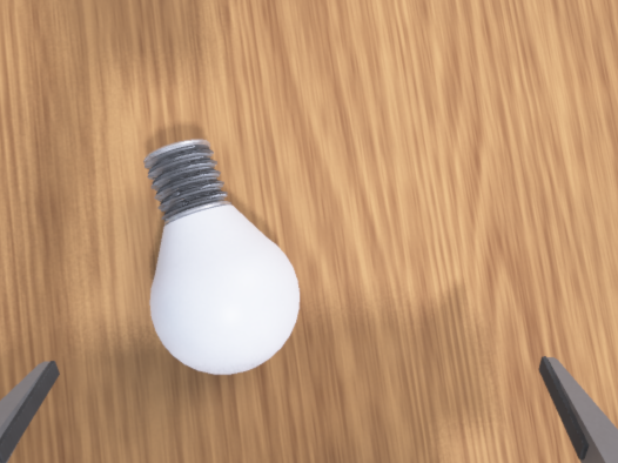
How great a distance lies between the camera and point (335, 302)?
151 mm

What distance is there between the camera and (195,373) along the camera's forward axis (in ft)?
0.47

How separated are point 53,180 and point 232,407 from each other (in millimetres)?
76

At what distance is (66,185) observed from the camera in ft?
0.47

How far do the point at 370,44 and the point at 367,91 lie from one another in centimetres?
1.5

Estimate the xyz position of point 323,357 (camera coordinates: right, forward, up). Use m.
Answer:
(0.004, 0.149, -0.035)

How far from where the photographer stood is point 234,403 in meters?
0.14

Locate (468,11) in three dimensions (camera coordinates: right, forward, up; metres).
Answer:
(0.052, 0.169, 0.072)

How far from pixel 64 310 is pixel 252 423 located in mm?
57

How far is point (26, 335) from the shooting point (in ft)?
0.45

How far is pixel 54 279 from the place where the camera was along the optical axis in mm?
139

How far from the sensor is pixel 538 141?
168 mm

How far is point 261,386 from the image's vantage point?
14.5 centimetres
